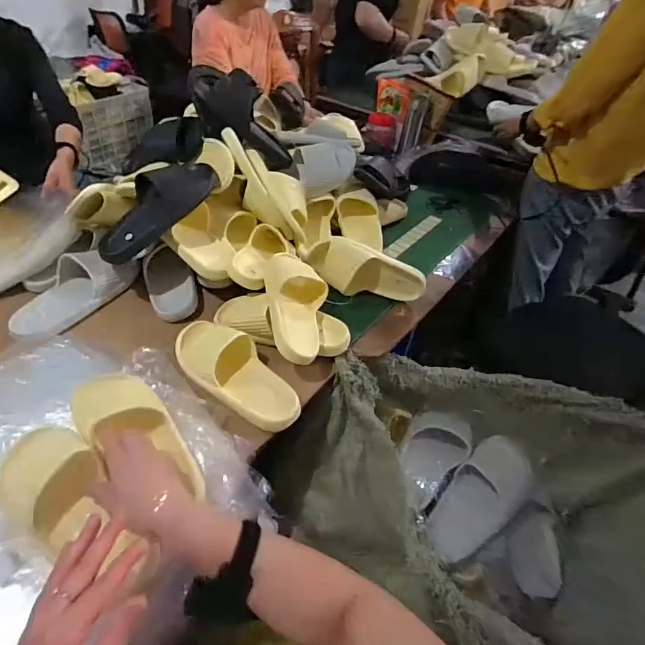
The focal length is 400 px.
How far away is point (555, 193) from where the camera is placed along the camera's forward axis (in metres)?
1.242

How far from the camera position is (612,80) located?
99.6cm

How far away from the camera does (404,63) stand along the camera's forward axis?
1.817 m

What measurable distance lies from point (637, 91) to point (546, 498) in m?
0.948

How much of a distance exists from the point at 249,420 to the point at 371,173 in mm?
738

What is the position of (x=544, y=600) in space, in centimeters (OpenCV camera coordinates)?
(40.3, 50.7, 79.1)

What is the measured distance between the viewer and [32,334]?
0.691 m

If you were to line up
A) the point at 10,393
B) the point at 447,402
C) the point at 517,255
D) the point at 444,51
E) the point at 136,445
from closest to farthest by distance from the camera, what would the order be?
1. the point at 136,445
2. the point at 10,393
3. the point at 447,402
4. the point at 517,255
5. the point at 444,51

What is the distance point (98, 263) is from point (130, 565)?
0.622 meters

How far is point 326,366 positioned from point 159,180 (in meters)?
0.468

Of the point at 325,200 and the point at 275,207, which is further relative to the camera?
the point at 325,200

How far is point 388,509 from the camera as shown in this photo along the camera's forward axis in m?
0.696

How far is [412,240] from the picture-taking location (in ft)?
3.736

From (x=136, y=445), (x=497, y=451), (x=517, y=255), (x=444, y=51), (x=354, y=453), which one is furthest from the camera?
(x=444, y=51)

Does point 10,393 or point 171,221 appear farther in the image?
point 171,221

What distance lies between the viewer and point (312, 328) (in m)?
0.709

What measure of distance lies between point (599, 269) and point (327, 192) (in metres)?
1.707

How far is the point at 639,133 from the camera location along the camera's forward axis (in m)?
1.053

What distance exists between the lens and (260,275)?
78.8cm

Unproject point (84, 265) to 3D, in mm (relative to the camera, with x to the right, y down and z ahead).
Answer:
(-482, -117, 780)

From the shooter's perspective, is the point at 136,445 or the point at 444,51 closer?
the point at 136,445

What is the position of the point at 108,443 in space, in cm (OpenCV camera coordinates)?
(-26.1, 14.5, 47.7)

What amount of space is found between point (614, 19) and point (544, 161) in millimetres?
360
